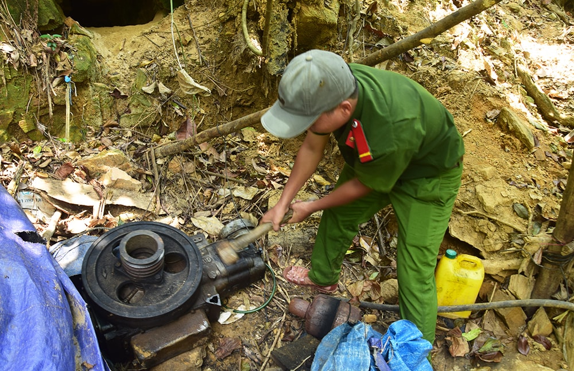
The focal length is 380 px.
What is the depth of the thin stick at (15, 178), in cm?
323.7
